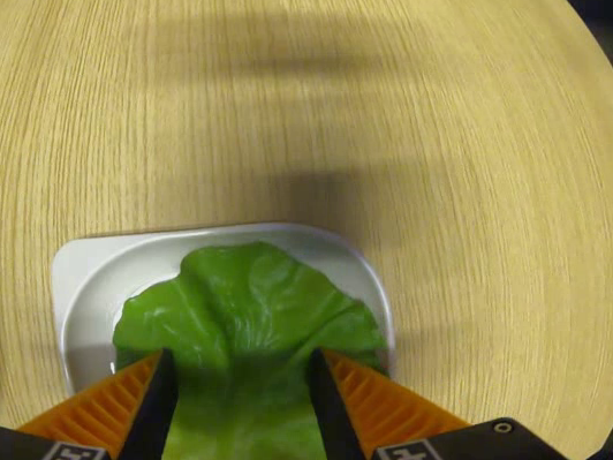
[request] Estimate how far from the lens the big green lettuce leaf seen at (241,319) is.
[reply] 14.5 cm
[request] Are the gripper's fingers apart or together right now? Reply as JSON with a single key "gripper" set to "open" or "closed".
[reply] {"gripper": "open"}
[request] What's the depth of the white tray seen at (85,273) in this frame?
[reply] 14.8 cm
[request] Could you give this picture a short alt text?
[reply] Gripper above a green leaf in a white dish
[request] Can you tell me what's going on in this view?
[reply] A gripper with black and orange fingers is reaching over a white dish that holds a large, leafy green piece that looks like lettuce. The dish sits on a light wood-grain table with a curved edge, and soft shadows fall across the otherwise empty surface.
